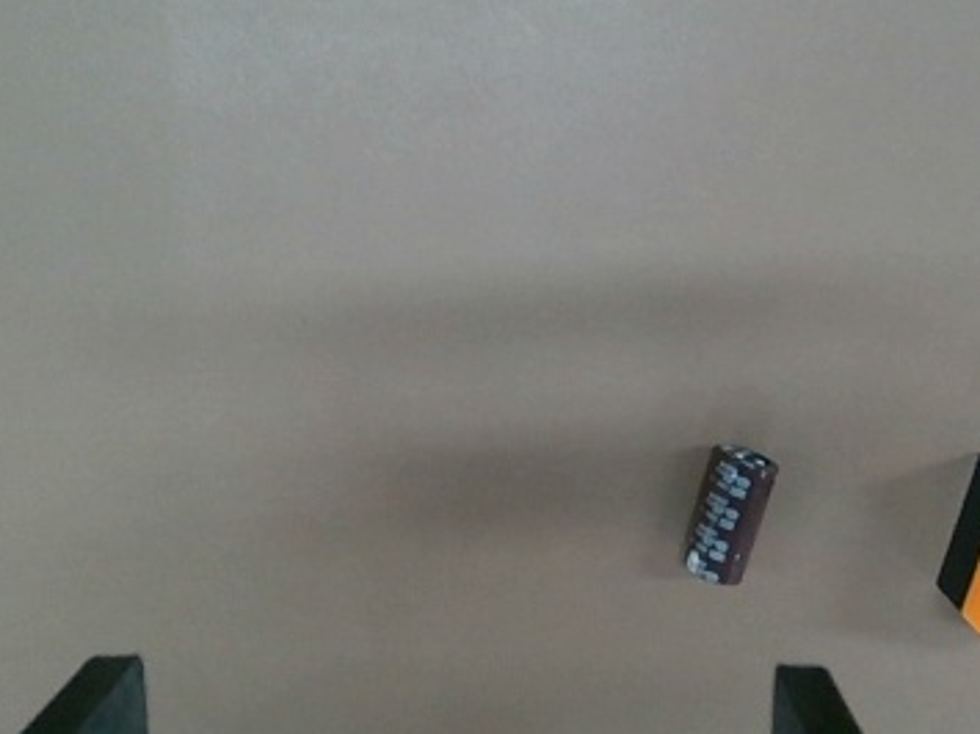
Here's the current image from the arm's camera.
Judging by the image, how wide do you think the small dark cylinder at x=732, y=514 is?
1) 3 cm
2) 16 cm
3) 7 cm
1)
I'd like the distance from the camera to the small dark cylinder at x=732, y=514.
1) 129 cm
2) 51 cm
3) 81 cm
2)
